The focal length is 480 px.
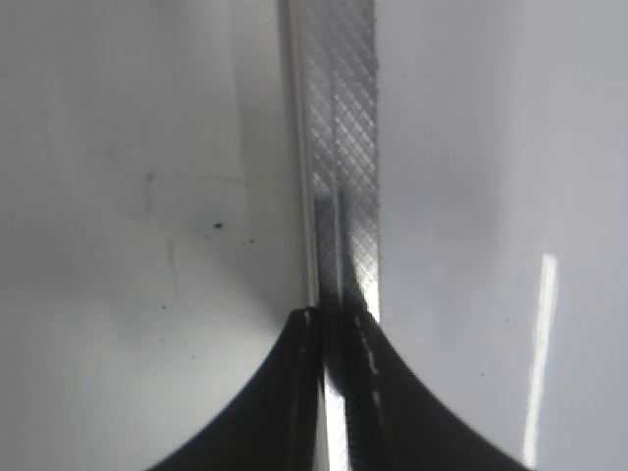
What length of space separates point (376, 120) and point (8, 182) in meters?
0.081

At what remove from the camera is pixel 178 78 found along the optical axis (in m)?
0.105

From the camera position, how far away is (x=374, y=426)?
7.2 centimetres

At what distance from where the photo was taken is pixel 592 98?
0.121 meters

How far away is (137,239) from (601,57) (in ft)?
0.393

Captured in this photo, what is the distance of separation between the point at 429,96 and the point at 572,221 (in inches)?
2.13

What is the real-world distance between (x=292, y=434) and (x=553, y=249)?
0.312 ft

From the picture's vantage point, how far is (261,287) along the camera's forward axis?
0.400 feet

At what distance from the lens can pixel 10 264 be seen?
0.361 feet

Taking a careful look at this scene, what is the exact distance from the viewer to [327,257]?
11.1 centimetres

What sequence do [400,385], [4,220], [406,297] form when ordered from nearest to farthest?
1. [400,385]
2. [4,220]
3. [406,297]

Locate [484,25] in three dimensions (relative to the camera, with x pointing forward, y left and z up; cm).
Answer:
(11.1, -3.9, 4.4)

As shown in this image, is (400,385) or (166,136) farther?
(166,136)

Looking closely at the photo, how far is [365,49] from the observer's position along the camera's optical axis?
0.341 feet

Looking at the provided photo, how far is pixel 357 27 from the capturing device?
0.103 meters

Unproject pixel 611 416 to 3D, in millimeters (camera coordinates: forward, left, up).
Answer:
(154, -94, -62)

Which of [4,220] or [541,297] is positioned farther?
[541,297]

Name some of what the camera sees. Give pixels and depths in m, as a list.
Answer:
- silver frame strip (339, 147): 0.107 m
